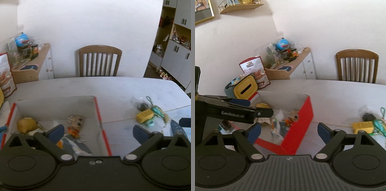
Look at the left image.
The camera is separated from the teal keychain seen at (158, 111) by 15.3 in.
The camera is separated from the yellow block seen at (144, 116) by 14.8 in.
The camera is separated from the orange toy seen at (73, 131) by 12.5 in.
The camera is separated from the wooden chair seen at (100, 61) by 42.9 in.
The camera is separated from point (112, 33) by 36.7 in.
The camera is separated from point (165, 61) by 79.5 in.
